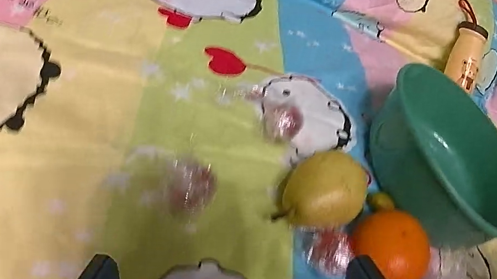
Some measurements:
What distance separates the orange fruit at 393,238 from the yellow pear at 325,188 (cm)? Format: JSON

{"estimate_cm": 6.1}

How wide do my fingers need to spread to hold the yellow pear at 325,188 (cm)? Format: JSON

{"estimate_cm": 5.5}

